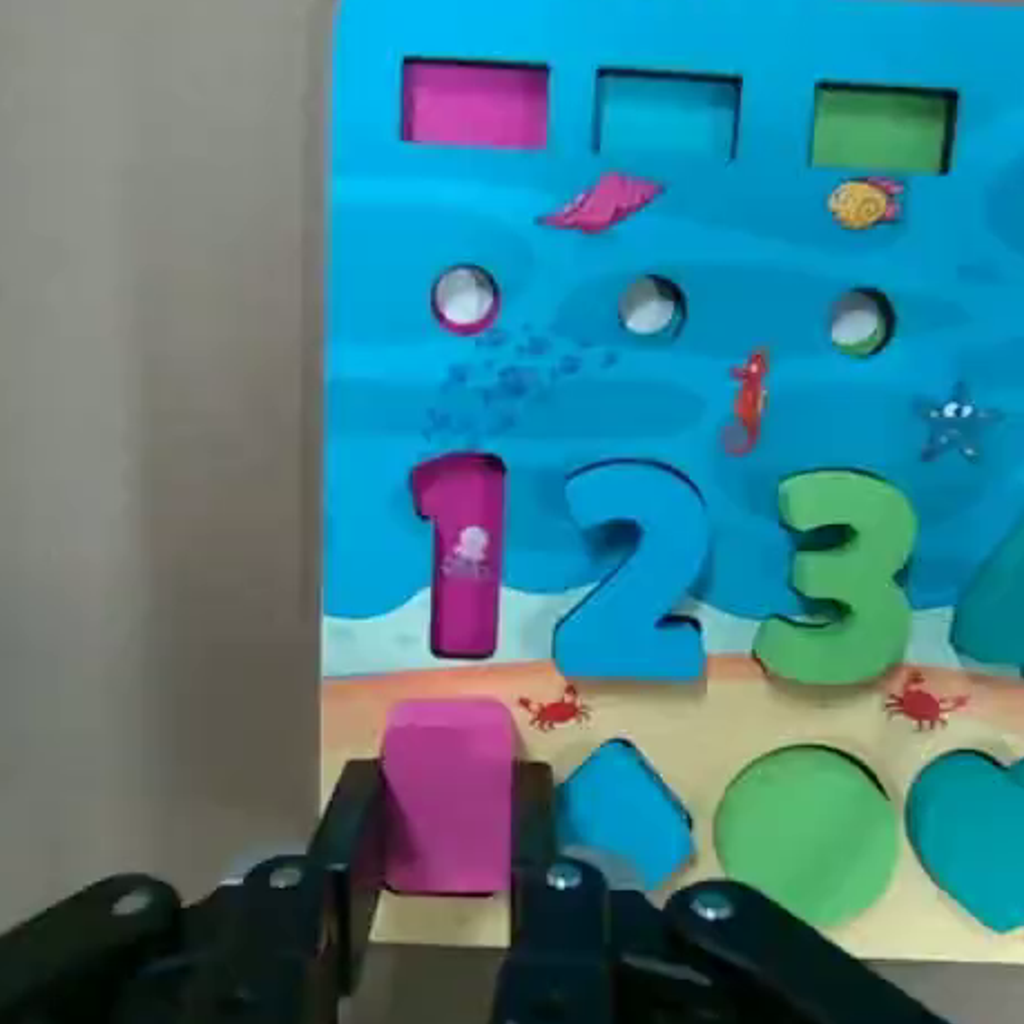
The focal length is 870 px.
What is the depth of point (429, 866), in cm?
15.1
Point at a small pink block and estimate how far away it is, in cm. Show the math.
Location: (451, 750)
Opposite edges: (448, 701), (448, 893)
Size in pixels = 893 − 701 = 192 px
Real size ≈ 3.4 cm
Depth = focal length × real size / size in pixels = 870 × 3.4 / 192 = 15.4 cm
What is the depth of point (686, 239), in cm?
16.1
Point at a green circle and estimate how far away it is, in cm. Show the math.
Location: (808, 833)
Opposite edges: (730, 783), (890, 875)
Size in pixels = √((890 − 730)² + (875 − 783)²) = 185 px
Real size ≈ 3.8 cm
Depth = focal length × real size / size in pixels = 870 × 3.8 / 185 = 17.9 cm
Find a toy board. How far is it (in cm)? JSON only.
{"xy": [768, 358], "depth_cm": 16.4}
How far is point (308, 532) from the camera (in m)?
0.172
